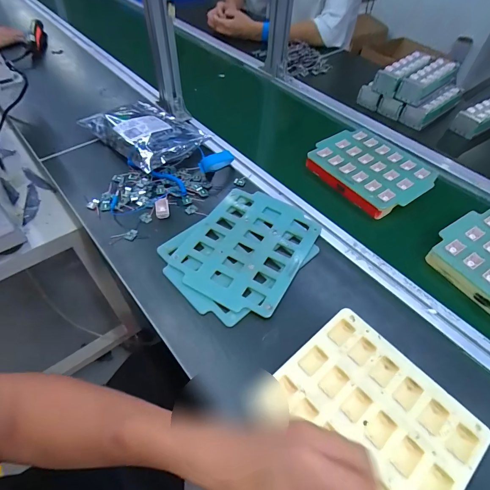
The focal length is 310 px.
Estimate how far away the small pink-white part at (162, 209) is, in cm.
54.6
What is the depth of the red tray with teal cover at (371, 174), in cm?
64.5
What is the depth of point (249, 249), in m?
0.50
